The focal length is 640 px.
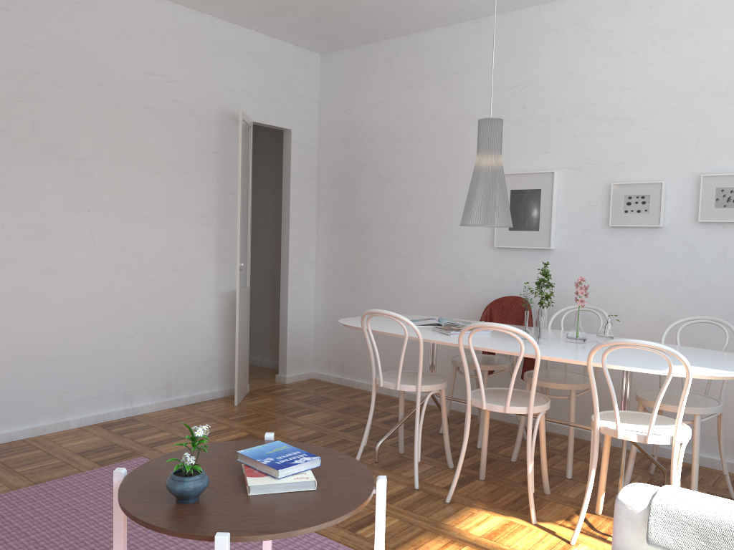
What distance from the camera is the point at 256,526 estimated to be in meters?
1.32

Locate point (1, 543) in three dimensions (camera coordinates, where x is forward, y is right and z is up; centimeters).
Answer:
(257, -148, -104)

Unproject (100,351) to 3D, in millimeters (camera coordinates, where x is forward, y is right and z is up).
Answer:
(4250, -1781, -441)

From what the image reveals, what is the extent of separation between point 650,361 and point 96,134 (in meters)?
3.54

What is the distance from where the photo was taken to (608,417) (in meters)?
2.87

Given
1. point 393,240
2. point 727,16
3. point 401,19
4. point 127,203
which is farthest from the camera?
point 393,240

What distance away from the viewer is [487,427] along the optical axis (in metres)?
3.35

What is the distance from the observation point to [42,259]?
12.9 feet

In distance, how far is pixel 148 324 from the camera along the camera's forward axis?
451 cm

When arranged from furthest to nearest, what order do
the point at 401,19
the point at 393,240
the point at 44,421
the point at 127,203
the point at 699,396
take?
1. the point at 393,240
2. the point at 401,19
3. the point at 127,203
4. the point at 44,421
5. the point at 699,396

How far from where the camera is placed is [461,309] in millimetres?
4798

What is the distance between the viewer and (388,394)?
5.26 meters

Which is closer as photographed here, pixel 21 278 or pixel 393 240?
pixel 21 278

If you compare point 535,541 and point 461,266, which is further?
point 461,266

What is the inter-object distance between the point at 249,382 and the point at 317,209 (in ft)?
5.42

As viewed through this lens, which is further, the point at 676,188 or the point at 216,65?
the point at 216,65

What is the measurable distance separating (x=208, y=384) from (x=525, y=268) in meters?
2.55

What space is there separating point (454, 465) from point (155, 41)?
344 centimetres

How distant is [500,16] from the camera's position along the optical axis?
4507 mm

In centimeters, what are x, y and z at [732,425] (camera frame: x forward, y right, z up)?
(367, 211, -81)

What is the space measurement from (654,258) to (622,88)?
3.58ft

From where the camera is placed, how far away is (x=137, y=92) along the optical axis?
4.33 meters

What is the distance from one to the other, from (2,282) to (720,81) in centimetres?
433
